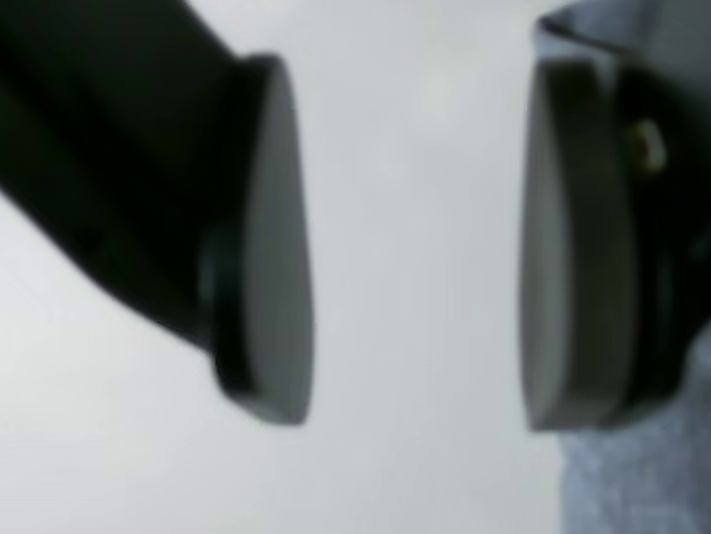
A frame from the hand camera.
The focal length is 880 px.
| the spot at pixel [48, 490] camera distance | 31.9cm |
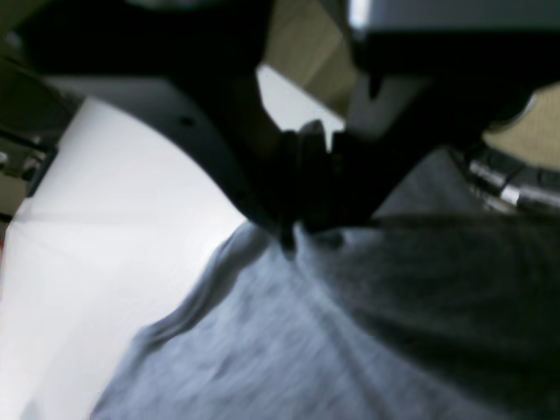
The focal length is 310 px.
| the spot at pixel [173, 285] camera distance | 34.9cm |
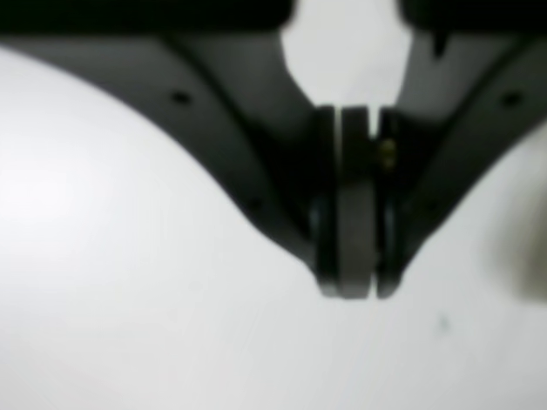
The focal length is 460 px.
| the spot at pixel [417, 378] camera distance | 17.1cm |
